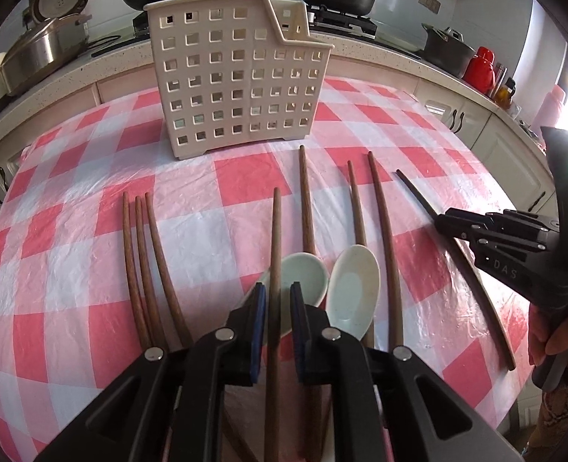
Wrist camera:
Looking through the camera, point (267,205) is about 18 centimetres away.
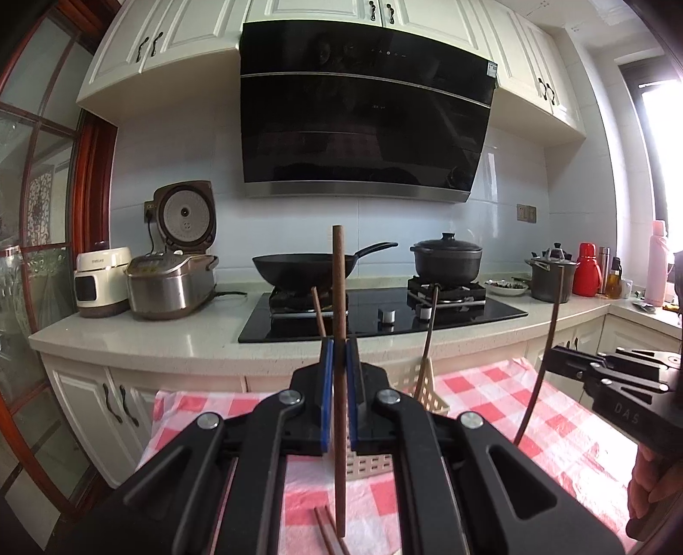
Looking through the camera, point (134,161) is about 86 centimetres away.
